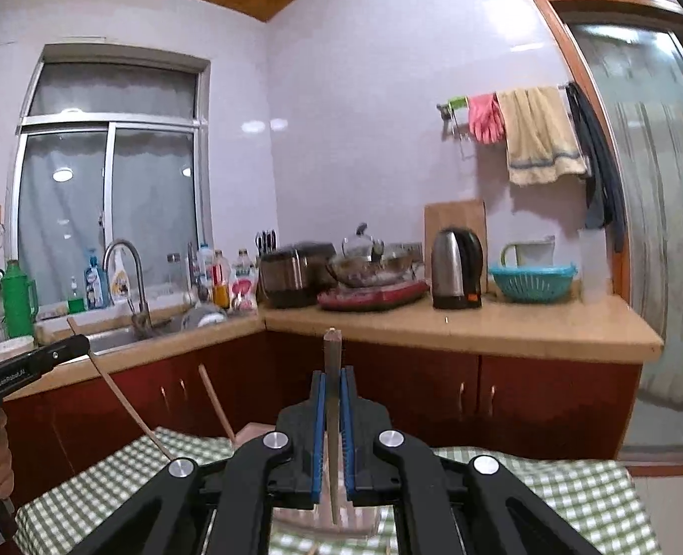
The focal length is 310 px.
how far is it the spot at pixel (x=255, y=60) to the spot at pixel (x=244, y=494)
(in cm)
Close to 235 cm.
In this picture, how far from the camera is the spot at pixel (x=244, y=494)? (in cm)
Estimated at 5 cm.
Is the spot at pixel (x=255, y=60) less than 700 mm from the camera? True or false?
false
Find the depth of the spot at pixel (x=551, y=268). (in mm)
That's 696 mm.
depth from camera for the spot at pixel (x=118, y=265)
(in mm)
1140 mm from the camera.
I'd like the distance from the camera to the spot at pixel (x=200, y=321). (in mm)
1043 mm or so.
